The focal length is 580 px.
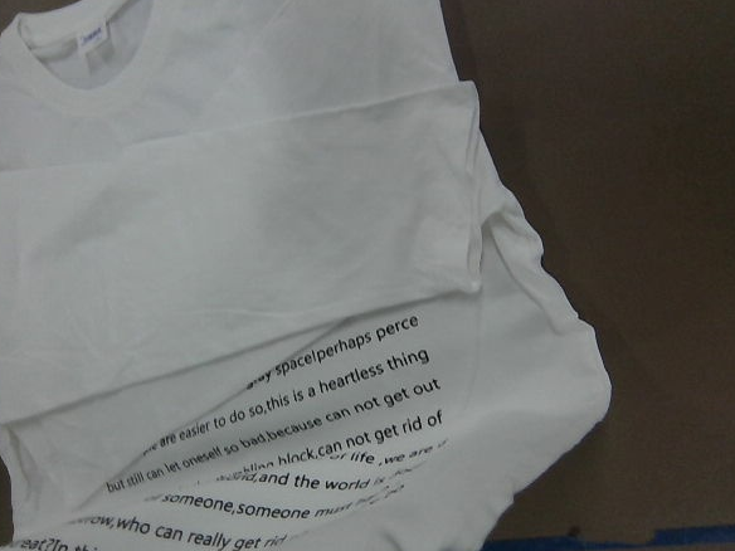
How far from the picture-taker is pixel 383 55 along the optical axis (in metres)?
0.387

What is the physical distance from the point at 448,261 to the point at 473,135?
82 mm

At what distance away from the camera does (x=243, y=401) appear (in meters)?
0.438

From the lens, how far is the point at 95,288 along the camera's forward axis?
484 mm

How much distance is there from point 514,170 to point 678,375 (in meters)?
0.156

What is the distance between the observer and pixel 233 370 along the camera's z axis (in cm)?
44.0

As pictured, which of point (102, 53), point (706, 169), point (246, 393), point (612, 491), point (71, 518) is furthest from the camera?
point (71, 518)

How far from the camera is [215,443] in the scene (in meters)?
0.449

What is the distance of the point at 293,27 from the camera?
1.340ft

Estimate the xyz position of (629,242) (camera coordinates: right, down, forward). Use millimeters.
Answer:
(155, -20, 345)

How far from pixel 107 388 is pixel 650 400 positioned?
1.342 ft

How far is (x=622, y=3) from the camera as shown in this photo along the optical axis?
34.0cm

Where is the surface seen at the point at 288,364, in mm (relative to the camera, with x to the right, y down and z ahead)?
(-57, 65, 424)

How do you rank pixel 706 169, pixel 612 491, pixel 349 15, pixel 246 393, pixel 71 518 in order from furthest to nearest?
1. pixel 71 518
2. pixel 246 393
3. pixel 349 15
4. pixel 612 491
5. pixel 706 169

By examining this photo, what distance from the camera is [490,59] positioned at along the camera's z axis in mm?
369

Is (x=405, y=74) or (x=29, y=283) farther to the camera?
(x=29, y=283)

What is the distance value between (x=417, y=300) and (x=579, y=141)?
141 millimetres

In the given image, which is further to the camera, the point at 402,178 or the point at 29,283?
the point at 29,283

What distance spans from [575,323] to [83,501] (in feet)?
1.421

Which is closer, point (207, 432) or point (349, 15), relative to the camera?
point (349, 15)

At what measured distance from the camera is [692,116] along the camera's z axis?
330 millimetres

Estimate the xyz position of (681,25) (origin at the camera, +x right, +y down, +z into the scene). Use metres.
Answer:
(0.178, -0.142, 0.330)

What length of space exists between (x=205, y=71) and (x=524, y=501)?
377 millimetres
